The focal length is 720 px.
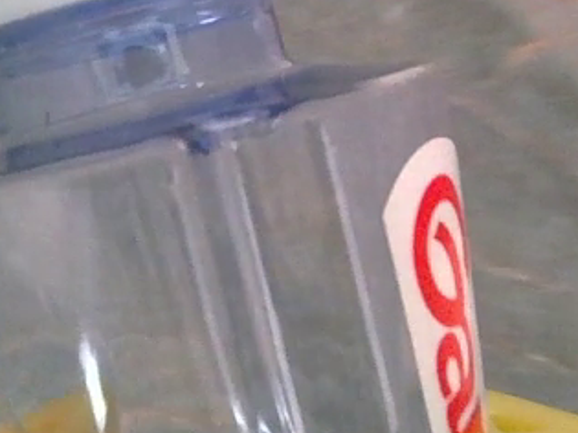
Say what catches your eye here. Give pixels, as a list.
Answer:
- clear white-capped bottle (193,294)

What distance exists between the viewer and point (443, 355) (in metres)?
0.065

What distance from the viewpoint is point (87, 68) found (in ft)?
0.219

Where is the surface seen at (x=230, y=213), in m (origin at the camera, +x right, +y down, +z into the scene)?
(-0.005, 0.000, 0.065)

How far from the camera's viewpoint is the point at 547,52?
393 millimetres

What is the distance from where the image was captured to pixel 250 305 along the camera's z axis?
67 millimetres

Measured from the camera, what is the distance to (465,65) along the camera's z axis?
1.194 feet

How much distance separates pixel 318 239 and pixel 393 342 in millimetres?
11

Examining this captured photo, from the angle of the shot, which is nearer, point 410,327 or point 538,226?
point 410,327

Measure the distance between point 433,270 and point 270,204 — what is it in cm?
1.5

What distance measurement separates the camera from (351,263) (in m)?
0.063

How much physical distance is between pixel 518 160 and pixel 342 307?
336mm

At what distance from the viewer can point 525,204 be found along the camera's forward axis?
379 mm

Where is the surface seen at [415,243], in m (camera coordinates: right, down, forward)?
(0.011, 0.002, 0.062)

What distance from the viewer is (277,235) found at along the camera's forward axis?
64 millimetres
